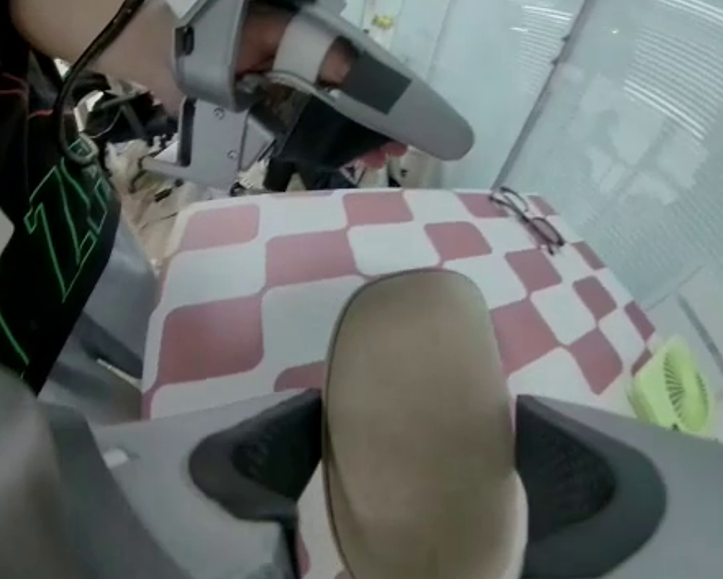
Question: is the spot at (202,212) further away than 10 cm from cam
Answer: yes

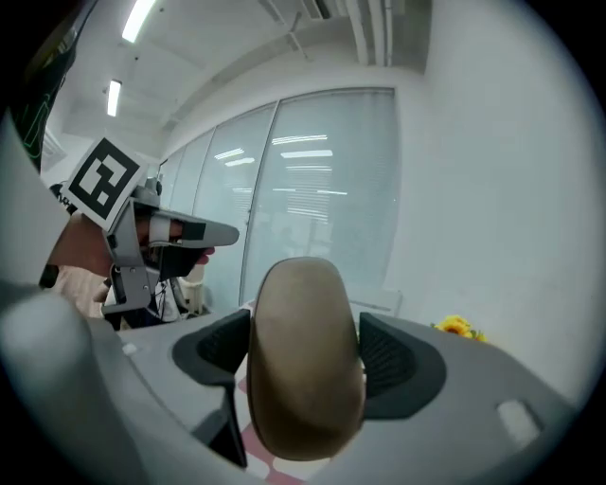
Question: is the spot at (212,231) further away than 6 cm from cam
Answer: yes

